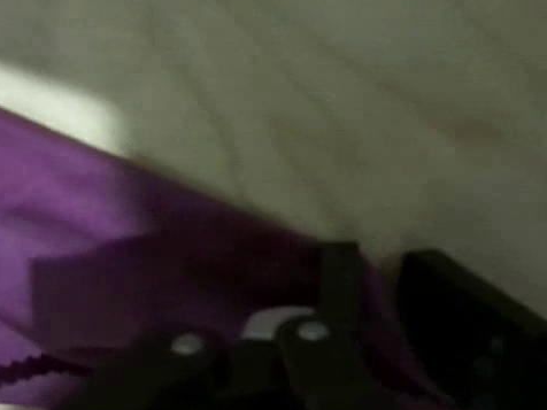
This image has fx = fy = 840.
What is the distance between the camera and the point at (371, 388)?
A) 3.6 cm
B) 10.6 cm
C) 2.1 cm
D) 6.1 cm
B
is the point at (491, 18) further away than 9 cm from cam
A) No
B) Yes
B
How far from the camera would you say the point at (508, 199) is?
A) 15.7 cm
B) 7.4 cm
A
The point at (113, 76) closer than 7 cm to the lens?
A) No
B) Yes
A
